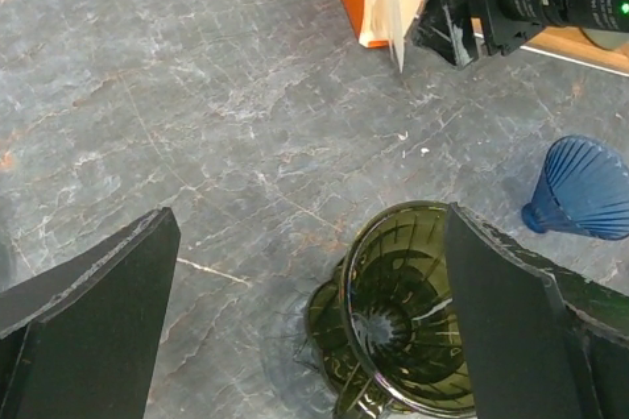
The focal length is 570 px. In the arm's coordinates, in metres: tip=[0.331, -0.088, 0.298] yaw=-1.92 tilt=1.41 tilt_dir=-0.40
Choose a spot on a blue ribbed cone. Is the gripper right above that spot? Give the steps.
Blue ribbed cone: at (584, 202)
Spot straight below the gripper: (196, 379)
Error right in the image ≈ 0.319 m
Error up in the image ≈ 0.151 m
Image right, in the arm's axes = (cos(yaw), sin(yaw)) = (cos(-1.92), sin(-1.92)) = (-0.342, -0.940)
Image up, in the arm's axes = (-sin(yaw), cos(yaw)) = (0.940, -0.342)
Move = error right * image right + error up * image up = 0.319 * (-0.342, -0.940) + 0.151 * (0.940, -0.342) = (0.033, -0.352) m
Goal = tip + move = (0.331, -0.088) + (0.033, -0.352) = (0.364, -0.440) m
Length of the move = sqrt(0.033^2 + (-0.352)^2) = 0.354 m
Lined up (within 0.02 m)? 0.354 >= 0.02, so no
